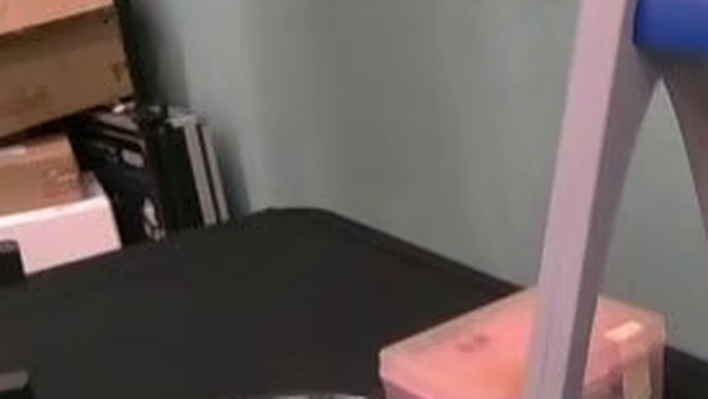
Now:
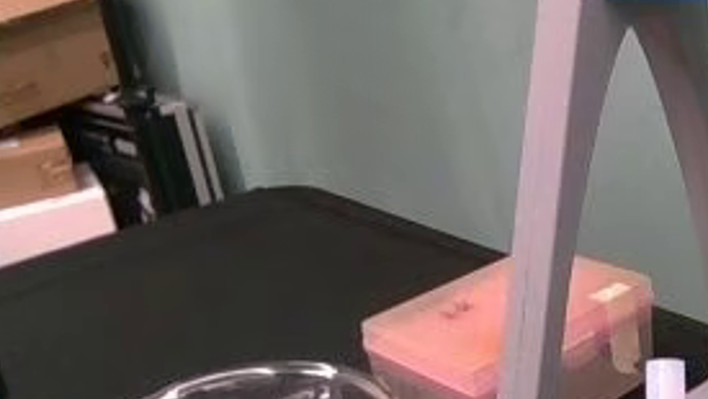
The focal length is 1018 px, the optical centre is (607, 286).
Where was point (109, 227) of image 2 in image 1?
[115, 240]
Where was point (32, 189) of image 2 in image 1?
[36, 196]
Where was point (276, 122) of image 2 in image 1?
[285, 140]
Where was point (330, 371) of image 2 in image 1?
out of view
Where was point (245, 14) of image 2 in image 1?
[260, 32]
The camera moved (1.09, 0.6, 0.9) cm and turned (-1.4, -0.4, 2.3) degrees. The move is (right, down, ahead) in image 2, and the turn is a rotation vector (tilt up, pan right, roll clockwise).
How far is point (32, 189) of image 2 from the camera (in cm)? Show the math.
Same point in image 1: (36, 196)
Lens distortion: small
With the camera's turn undone = (36, 196) rotated by (1.4, 0.4, -2.3) degrees = (40, 194)
Shift in x = 40 - 32 = 8 px, too small to triangulate
Depth ≈ 164.2 cm
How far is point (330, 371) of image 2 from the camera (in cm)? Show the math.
Same point in image 1: out of view, so can't triangulate
Depth ≈ 29.1 cm
